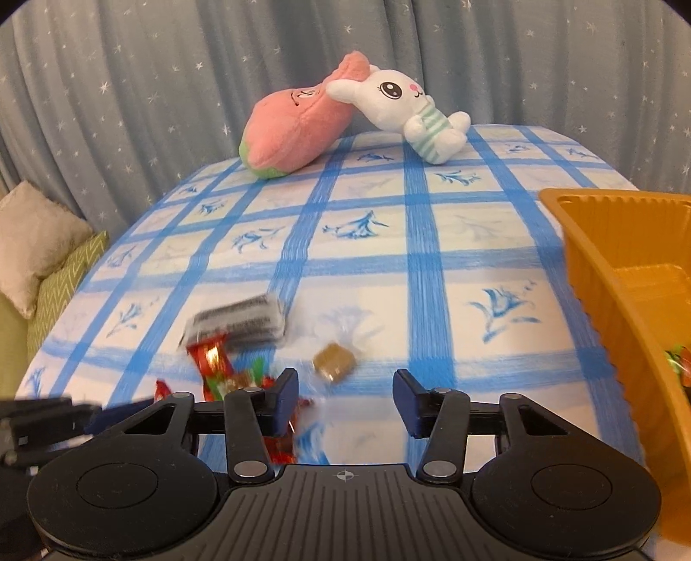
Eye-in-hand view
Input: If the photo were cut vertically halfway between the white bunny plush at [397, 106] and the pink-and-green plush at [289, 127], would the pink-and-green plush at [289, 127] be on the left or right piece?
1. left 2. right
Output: 1
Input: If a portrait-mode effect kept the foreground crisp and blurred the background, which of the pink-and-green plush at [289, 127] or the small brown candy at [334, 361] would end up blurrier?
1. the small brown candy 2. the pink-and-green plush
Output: 2
